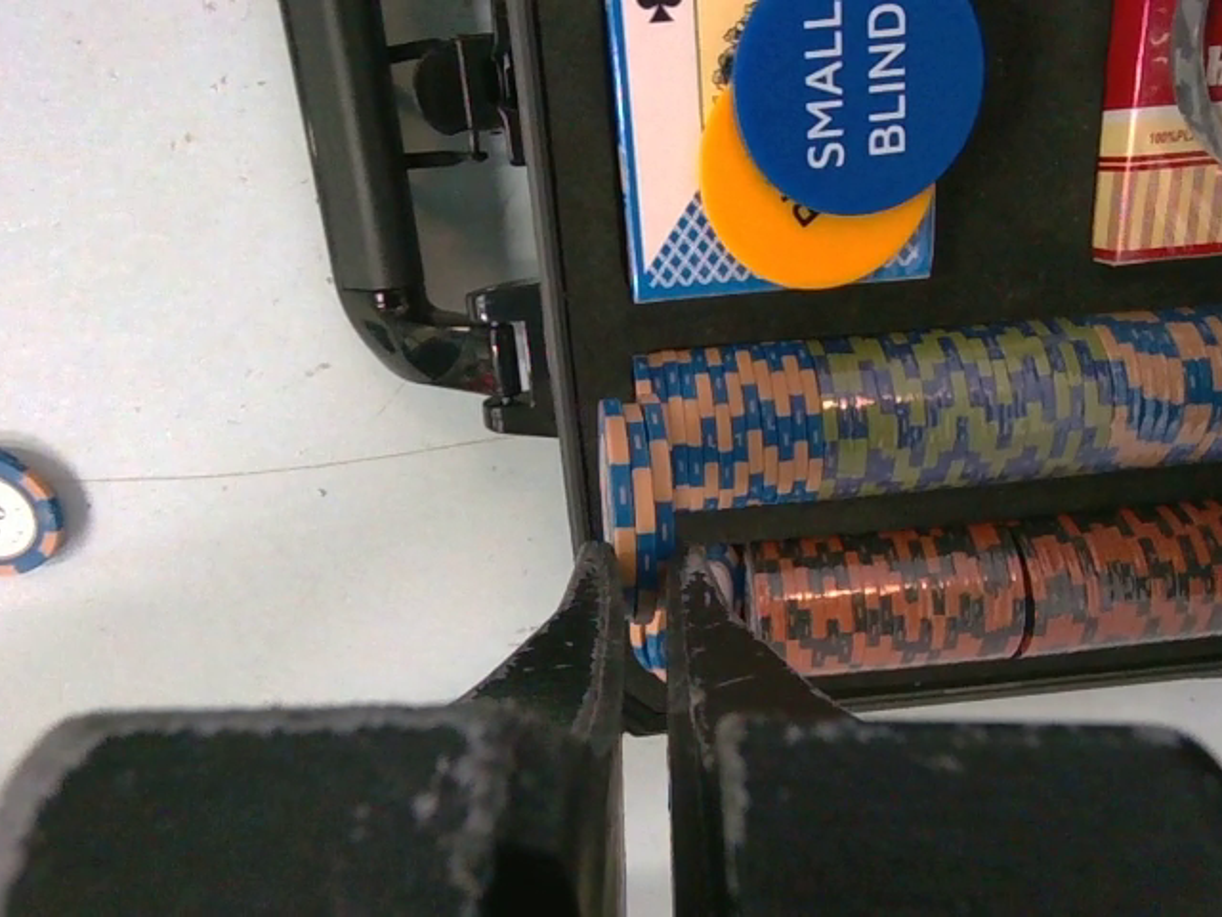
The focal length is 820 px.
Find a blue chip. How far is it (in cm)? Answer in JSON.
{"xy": [856, 81], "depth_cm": 15.6}
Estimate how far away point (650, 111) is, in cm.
16.3
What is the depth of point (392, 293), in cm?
21.0
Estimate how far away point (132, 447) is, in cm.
24.5
